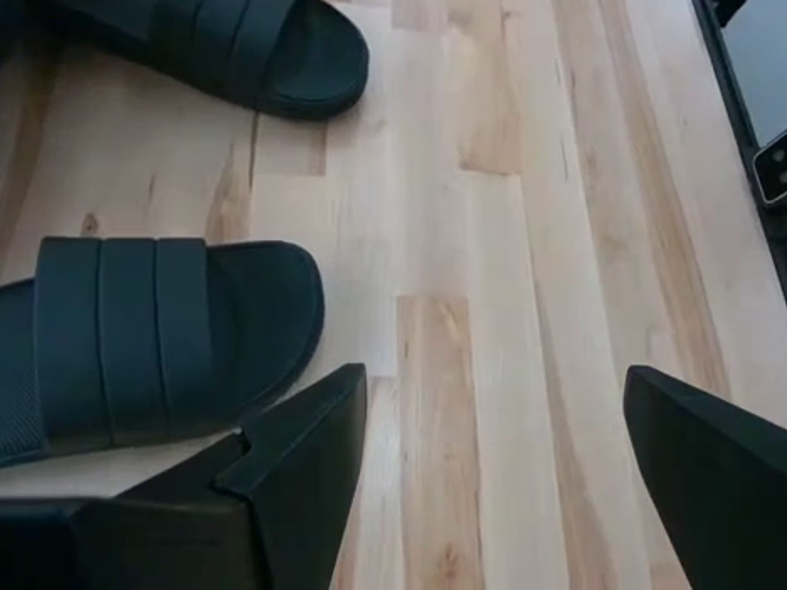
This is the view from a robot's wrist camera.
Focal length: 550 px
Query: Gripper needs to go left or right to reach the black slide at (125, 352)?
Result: Left.
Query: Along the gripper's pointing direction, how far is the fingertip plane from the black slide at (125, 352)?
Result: 4.3 in.
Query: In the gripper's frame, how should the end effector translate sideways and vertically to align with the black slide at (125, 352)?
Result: Left: 5.8 in and down: 1.8 in.
